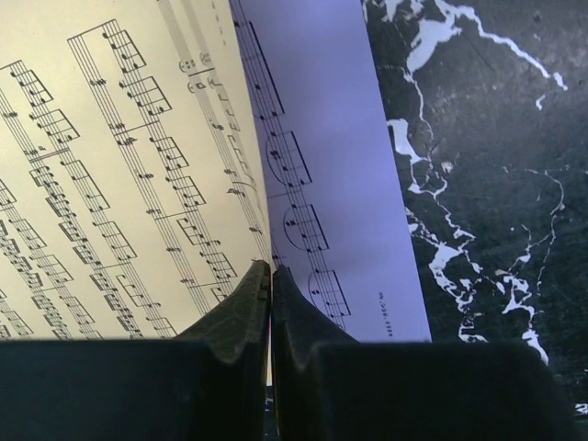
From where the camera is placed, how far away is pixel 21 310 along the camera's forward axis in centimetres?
22.0

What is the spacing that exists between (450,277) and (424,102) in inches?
2.94

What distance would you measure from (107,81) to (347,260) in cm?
12.3

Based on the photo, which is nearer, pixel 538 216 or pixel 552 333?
pixel 538 216

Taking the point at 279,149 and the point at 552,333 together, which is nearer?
the point at 279,149

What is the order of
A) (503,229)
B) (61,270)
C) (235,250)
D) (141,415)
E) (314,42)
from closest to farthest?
(141,415), (314,42), (503,229), (235,250), (61,270)

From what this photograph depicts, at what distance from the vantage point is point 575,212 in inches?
5.96

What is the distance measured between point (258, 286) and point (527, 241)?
0.111 m

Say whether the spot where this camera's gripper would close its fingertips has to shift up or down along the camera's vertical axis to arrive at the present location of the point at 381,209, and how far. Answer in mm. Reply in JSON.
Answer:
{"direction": "up", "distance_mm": 24}

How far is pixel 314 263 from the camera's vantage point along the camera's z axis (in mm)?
177

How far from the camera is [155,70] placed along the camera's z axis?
149 millimetres

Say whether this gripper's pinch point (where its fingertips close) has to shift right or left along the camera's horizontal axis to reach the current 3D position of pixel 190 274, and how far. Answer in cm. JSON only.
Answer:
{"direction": "left", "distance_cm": 4.1}

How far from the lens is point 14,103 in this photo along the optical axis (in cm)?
16.3

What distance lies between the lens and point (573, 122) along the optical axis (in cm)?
13.8

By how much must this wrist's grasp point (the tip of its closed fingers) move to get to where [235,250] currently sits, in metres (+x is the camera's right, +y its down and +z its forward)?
(-0.017, -0.006, 0.031)

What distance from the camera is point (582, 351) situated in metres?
0.179

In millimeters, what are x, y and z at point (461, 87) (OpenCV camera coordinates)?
(57, -45, 138)

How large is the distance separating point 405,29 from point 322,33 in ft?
0.089

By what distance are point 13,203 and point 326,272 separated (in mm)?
155

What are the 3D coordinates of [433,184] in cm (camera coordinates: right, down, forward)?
(5.3, -1.4, 15.4)

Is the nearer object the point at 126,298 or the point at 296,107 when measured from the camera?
the point at 296,107

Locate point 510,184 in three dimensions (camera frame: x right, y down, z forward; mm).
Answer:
(80, -13, 150)

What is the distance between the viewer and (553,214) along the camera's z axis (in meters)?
0.153

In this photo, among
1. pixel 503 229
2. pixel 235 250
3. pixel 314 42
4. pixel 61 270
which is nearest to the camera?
pixel 314 42

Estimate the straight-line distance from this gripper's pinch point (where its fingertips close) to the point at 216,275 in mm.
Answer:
48

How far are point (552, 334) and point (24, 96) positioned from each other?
0.817 ft

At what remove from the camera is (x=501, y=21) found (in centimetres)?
12.7
